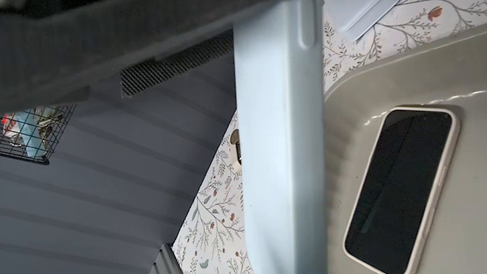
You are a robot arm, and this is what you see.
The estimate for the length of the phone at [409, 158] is 6 in.
